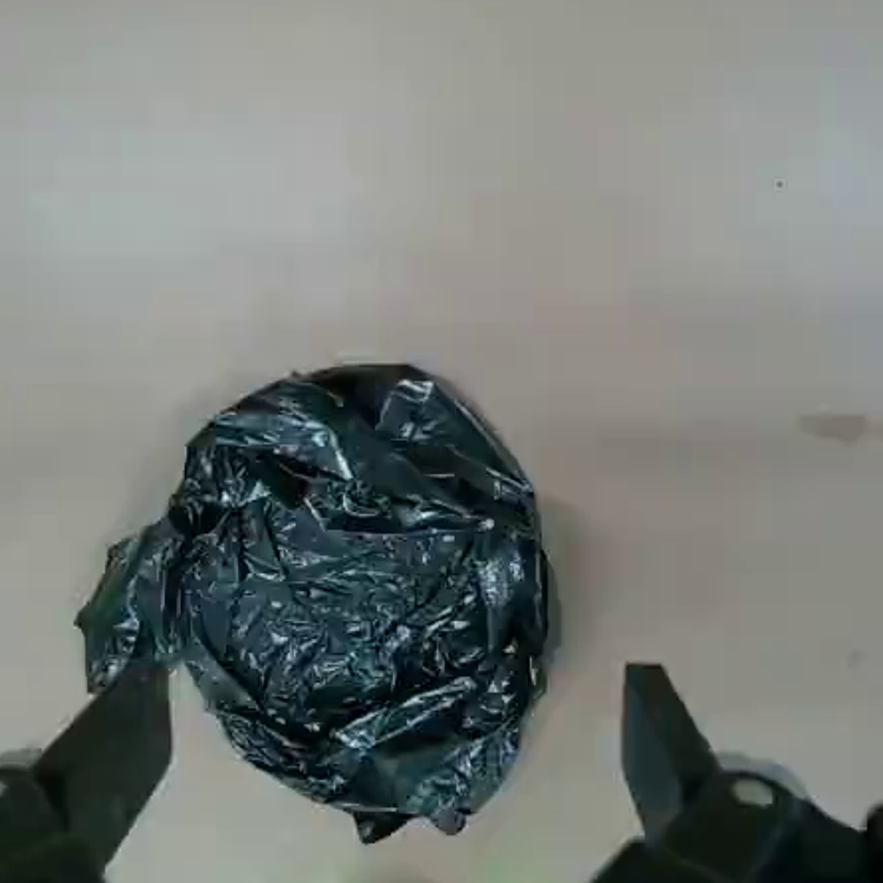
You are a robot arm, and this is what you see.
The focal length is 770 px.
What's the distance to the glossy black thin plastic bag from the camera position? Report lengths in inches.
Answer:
Approximately 25 in
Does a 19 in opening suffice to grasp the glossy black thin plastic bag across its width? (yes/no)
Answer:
Yes
